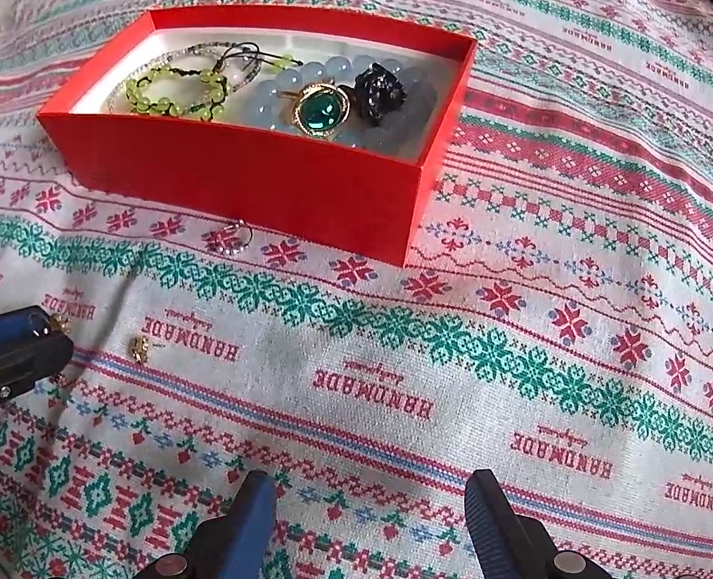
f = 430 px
Along the viewing direction, how far away is point (640, 211)? No need to be exact. Tell me briefly.
Answer:
Roughly 18 centimeters.
Along the viewing direction, how far away is point (174, 391)? No need to be exact. Tell me briefly.
Answer:
Roughly 14 centimeters.
Along the viewing direction, how far away is point (643, 323)? No need to be exact. Tell me briefly.
Answer:
Roughly 15 centimeters.
Along the viewing direction, how far away is point (8, 449)? No need to be exact. Tell me briefly.
Answer:
Roughly 13 centimeters.
Along the viewing direction, how far away is point (511, 235)? No need to be exact. Tell me briefly.
Answer:
Roughly 18 centimeters.
